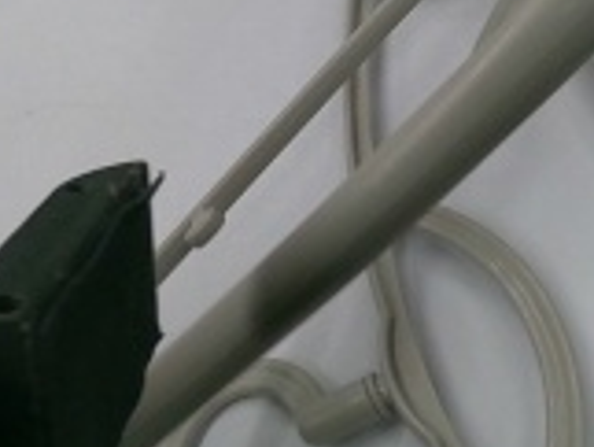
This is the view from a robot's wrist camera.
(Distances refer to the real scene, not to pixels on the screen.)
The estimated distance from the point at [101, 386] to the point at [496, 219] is 19 cm.
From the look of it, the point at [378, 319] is 25 cm from the camera.
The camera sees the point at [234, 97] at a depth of 32 cm.
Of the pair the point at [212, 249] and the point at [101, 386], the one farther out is the point at [212, 249].
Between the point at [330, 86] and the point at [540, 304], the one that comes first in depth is the point at [540, 304].
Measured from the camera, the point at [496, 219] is 25 cm away.
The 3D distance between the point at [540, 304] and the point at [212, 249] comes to 12 cm.
